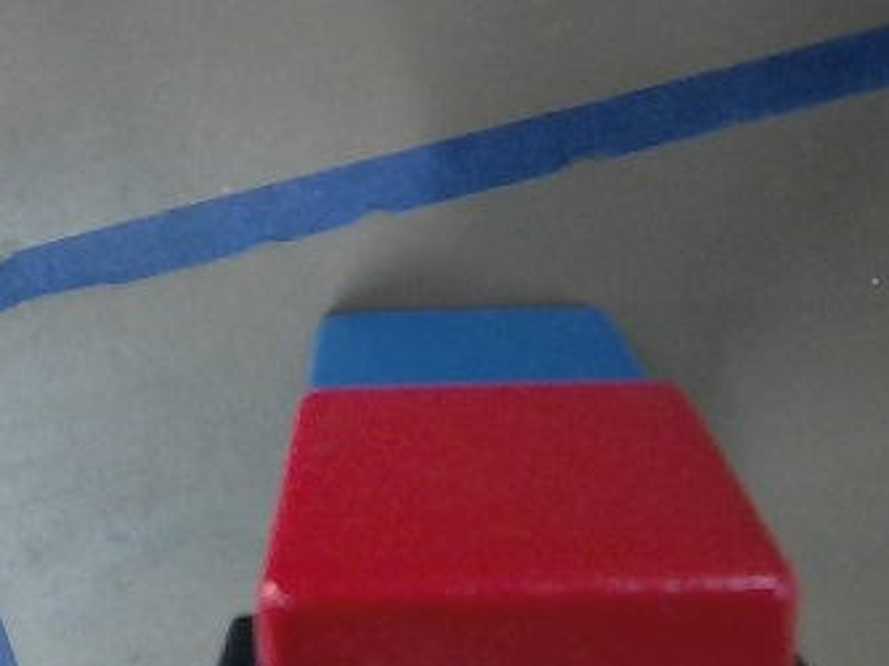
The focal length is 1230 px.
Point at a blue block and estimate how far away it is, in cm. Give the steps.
Position in the image: (471, 346)
Edges: (313, 349), (624, 342)
Apparent size = sqrt((624 - 313)**2 + (349 - 342)**2) = 311 px
True size ~ 4.9 cm
Distance = focal length * true size / apparent size = 1230 * 4.9 / 311 = 19.4 cm
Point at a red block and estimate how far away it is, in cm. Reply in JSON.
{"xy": [524, 630], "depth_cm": 11.5}
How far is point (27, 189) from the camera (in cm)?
20.2
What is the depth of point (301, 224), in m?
0.206
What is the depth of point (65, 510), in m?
0.216
